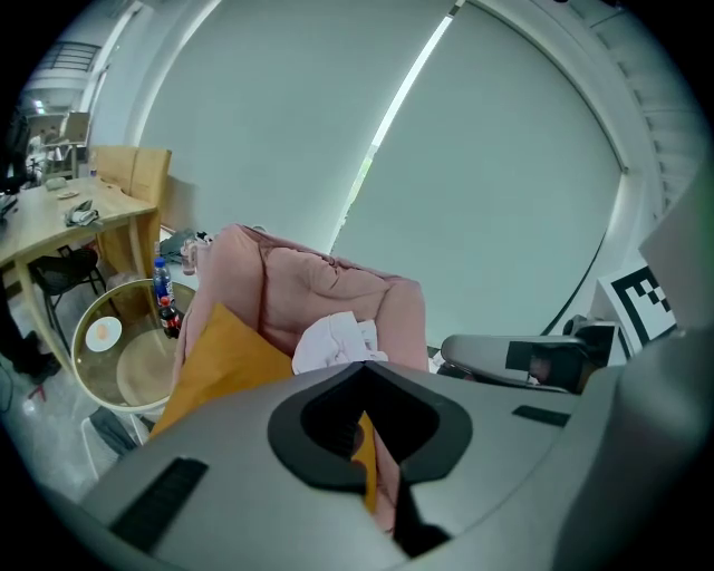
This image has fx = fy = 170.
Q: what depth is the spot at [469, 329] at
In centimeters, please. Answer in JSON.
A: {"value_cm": 85.2}
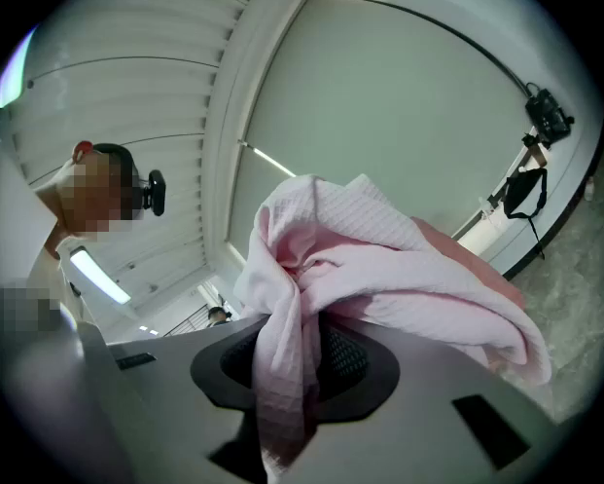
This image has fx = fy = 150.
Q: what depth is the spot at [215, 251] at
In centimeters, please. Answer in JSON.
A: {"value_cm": 245.1}
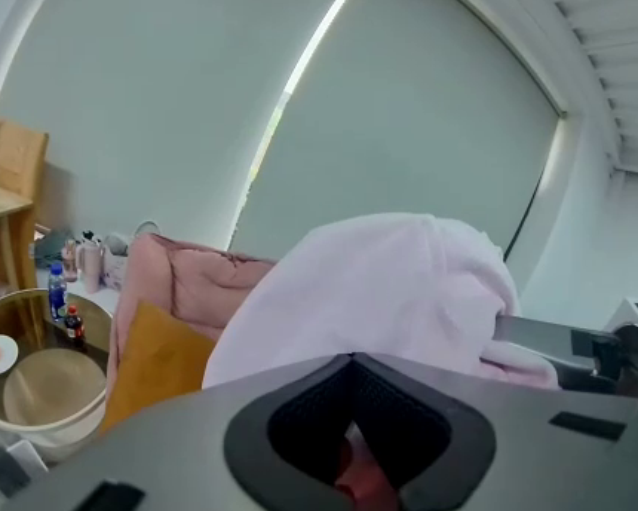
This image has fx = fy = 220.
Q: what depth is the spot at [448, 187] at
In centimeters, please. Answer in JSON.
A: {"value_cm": 104.7}
